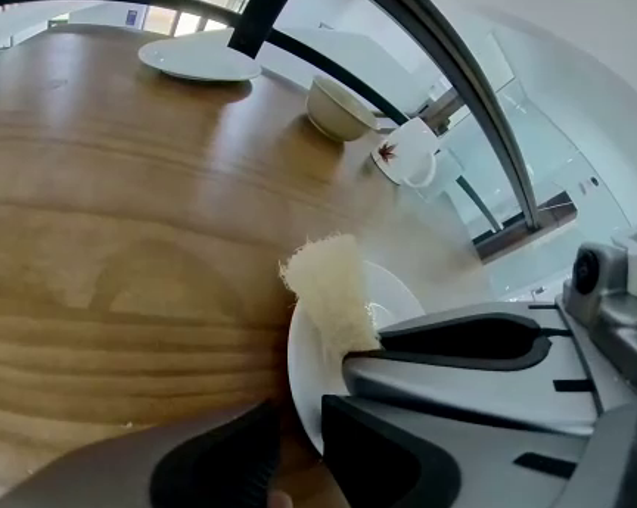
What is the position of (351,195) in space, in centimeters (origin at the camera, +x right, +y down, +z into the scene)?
(3.7, -6.7, 25.3)

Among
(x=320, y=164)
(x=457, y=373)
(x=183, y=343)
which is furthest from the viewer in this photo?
(x=320, y=164)

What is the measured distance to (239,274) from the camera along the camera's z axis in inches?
4.83

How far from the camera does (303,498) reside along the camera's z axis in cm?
7.2

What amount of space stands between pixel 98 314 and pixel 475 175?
451.6 cm

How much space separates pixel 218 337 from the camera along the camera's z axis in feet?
0.32

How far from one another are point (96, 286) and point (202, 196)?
84mm

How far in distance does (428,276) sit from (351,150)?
20.9 cm

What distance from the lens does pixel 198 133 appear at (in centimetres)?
16.4

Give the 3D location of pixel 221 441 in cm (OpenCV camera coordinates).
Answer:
(-2.9, 5.7, 4.9)

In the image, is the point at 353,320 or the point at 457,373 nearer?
the point at 457,373

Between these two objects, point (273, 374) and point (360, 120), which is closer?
point (273, 374)

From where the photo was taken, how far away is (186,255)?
109 mm

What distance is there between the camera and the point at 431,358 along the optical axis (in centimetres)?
7.9

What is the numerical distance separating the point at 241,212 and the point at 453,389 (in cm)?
14.9

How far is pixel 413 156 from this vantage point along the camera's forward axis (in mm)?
337

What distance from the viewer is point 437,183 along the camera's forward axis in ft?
1.40

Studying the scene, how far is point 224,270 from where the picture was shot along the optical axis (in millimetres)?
119

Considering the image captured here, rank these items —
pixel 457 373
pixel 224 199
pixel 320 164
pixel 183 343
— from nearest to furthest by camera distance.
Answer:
pixel 457 373 → pixel 183 343 → pixel 224 199 → pixel 320 164

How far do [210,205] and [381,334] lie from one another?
5.12 inches

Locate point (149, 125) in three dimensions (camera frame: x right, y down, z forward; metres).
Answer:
(-0.126, -0.106, 0.139)

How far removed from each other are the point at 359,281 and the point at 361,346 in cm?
3.3

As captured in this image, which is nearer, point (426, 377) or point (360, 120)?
point (426, 377)
